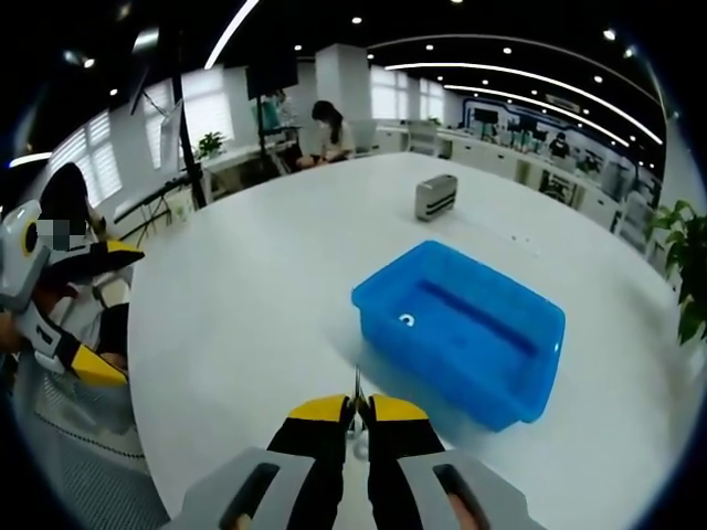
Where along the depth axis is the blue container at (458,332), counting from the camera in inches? About 8.1in.
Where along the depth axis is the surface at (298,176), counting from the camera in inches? About 26.6in.
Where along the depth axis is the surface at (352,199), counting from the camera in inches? About 18.8in.
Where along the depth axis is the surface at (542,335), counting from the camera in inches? About 6.6in.
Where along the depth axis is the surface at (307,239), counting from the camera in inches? About 13.9in.
